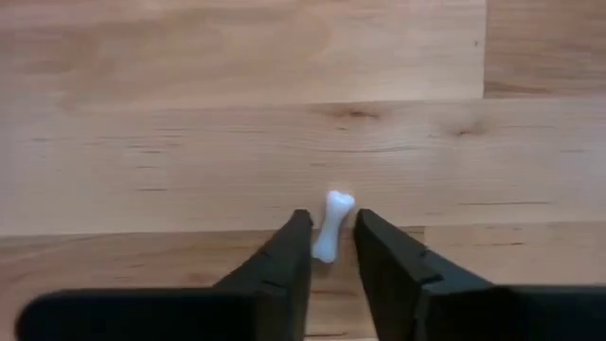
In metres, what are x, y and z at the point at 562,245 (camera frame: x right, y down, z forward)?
(0.089, 0.026, 0.106)

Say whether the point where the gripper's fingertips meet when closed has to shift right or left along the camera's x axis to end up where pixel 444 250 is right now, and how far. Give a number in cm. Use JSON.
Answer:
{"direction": "right", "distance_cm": 3.7}

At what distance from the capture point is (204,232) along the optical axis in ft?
0.351

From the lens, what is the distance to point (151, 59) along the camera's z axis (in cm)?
9.8

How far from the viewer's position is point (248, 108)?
0.330 ft

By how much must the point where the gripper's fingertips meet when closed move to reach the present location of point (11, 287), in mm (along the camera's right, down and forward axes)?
(-119, 24, 2)

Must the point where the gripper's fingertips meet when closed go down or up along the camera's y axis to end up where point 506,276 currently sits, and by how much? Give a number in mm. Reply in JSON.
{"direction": "down", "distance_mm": 19}

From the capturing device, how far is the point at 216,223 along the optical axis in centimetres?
10.6

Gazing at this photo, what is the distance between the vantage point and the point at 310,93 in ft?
0.327

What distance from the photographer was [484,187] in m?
0.103

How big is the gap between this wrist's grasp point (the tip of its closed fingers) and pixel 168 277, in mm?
64

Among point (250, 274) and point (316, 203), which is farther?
point (316, 203)

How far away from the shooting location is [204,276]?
109 mm

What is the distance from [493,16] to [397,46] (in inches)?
1.24

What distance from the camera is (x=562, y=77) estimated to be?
0.098 meters

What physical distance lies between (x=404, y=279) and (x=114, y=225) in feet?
0.323

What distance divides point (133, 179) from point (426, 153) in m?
0.100

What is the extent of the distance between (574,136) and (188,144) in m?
0.128

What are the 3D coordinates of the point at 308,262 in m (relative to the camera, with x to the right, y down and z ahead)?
(0.000, 0.025, 0.081)

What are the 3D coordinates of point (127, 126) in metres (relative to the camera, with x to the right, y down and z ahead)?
(-0.061, -0.015, 0.102)

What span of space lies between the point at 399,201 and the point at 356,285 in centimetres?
3.4

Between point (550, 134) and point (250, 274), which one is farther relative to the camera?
point (550, 134)

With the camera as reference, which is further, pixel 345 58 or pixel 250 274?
pixel 345 58

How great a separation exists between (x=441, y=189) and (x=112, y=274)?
12.0cm

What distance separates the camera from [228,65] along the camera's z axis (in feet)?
0.323
